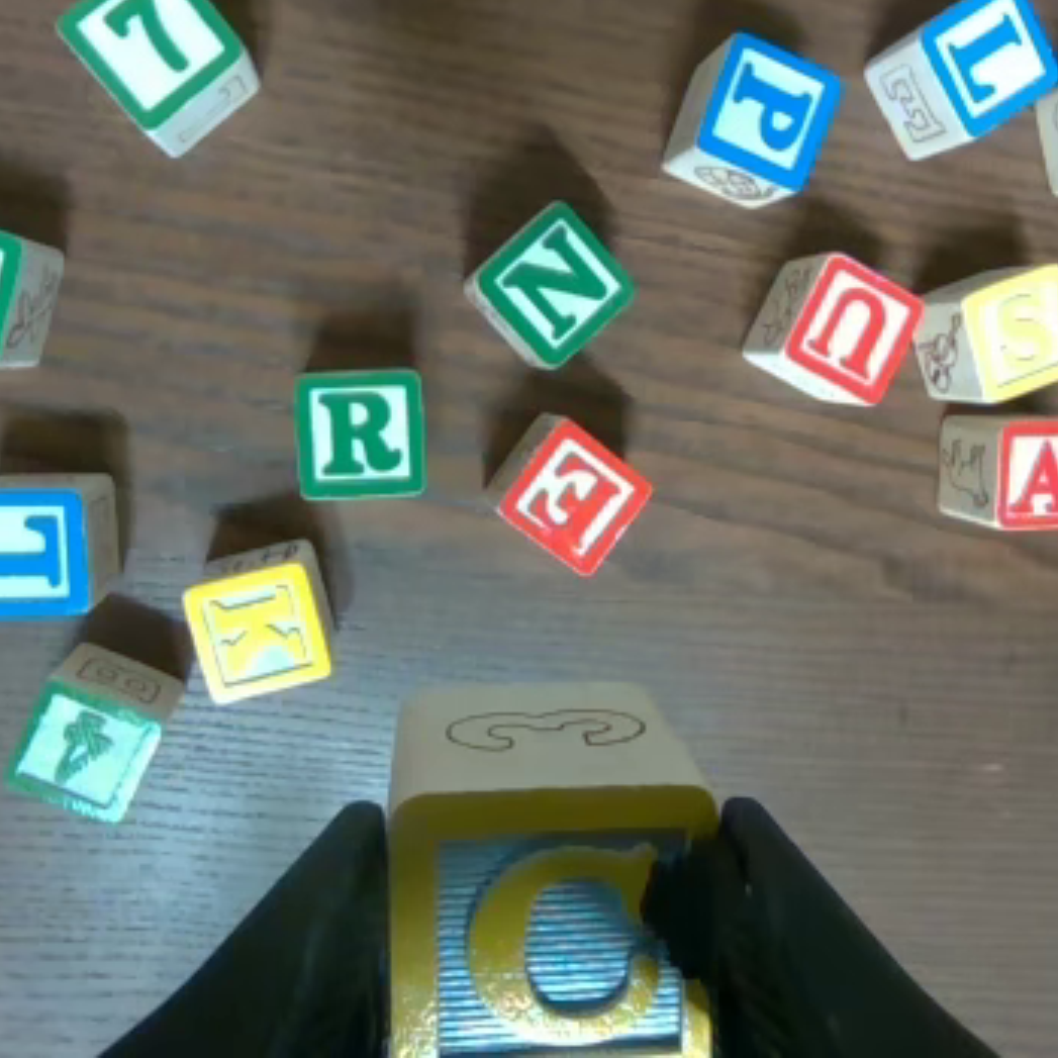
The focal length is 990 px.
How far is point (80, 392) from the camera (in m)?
0.25
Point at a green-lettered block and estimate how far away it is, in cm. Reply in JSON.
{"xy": [547, 289], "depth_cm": 23.7}
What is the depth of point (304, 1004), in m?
0.06
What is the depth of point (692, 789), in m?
0.09
